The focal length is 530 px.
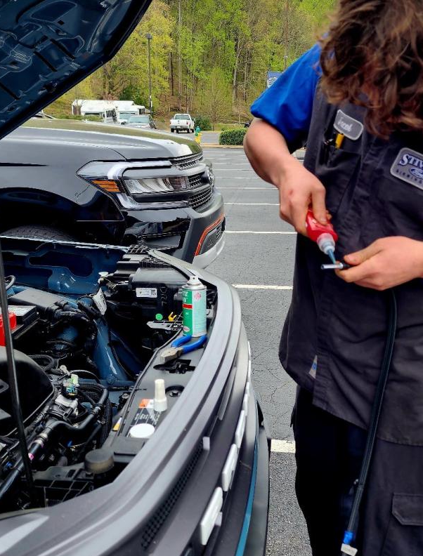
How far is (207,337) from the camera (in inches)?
67.8

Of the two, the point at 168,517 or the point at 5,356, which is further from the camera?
the point at 5,356

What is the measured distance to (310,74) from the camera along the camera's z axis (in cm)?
145

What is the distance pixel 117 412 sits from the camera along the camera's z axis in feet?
6.33

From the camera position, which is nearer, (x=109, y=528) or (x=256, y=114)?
(x=109, y=528)

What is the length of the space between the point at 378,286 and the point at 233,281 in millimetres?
4315

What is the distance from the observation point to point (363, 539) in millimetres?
1333

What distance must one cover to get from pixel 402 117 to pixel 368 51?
148 mm

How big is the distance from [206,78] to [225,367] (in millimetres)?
56361

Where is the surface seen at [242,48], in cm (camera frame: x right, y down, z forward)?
(329, -2329, 5590)

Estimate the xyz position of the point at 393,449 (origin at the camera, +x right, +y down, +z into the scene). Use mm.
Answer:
(444, 421, 1262)

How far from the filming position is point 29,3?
1.51 m

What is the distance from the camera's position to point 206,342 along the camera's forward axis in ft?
5.56

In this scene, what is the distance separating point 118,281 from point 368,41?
5.16ft

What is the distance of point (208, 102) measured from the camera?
161ft

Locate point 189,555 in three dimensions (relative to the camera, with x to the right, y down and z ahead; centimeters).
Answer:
(-4, 54, 101)

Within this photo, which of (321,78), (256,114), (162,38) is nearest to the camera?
(321,78)

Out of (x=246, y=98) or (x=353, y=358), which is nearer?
(x=353, y=358)

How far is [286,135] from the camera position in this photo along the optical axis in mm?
1550

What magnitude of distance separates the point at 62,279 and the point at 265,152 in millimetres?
2351

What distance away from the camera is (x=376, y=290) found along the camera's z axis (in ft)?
4.07

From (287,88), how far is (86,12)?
621mm

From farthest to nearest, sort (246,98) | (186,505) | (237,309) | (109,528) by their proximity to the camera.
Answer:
1. (246,98)
2. (237,309)
3. (186,505)
4. (109,528)
